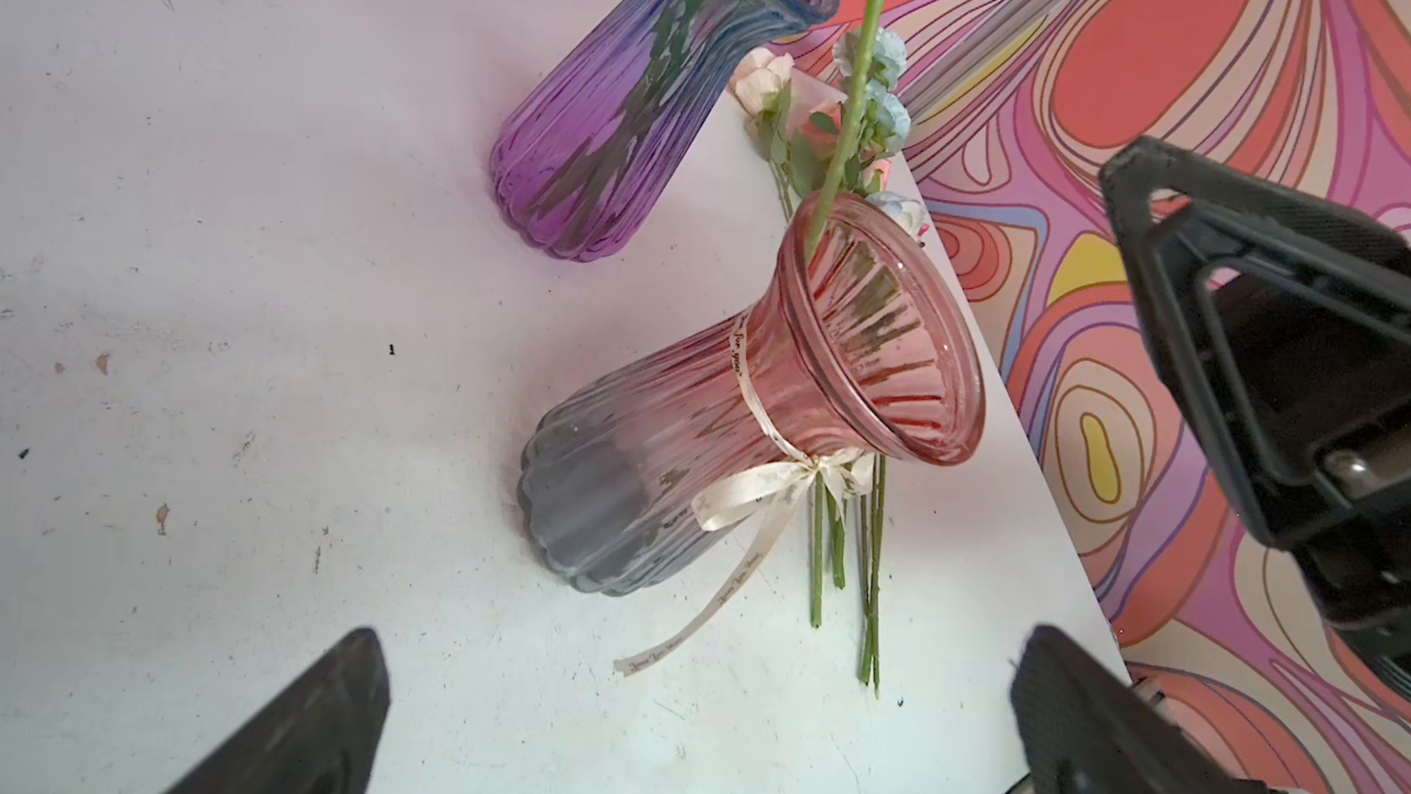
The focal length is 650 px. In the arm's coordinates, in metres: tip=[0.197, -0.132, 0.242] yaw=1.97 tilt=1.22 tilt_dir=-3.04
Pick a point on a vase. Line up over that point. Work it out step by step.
Vase: pixel (590, 150)
Spot straight below the gripper: (300, 773)
Error right in the image: about 0.041 m
Error up in the image: about 0.272 m
Image right, in the arm's axes = (cos(yaw), sin(yaw)) = (cos(1.97), sin(1.97)) = (-0.389, 0.921)
Image up, in the arm's axes = (-sin(yaw), cos(yaw)) = (-0.921, -0.389)
Move = error right * image right + error up * image up = 0.041 * (-0.389, 0.921) + 0.272 * (-0.921, -0.389) = (-0.266, -0.068) m
New position = tip + move = (0.197, -0.132) + (-0.266, -0.068) = (-0.069, -0.200) m
Distance to move = sqrt((-0.266)^2 + (-0.068)^2) = 0.275 m
Lined up already (within 0.02 m)? 0.275 >= 0.02, so no
